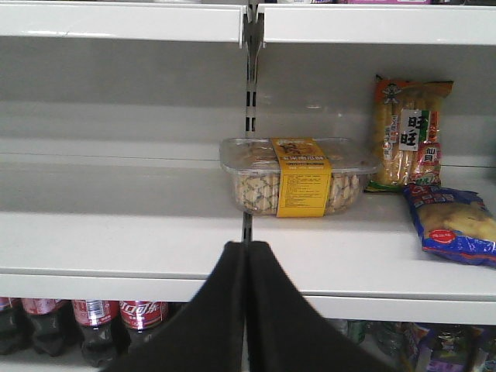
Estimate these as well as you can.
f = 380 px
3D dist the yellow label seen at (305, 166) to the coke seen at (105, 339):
440 mm.
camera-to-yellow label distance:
548 mm.
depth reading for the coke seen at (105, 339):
641 mm.
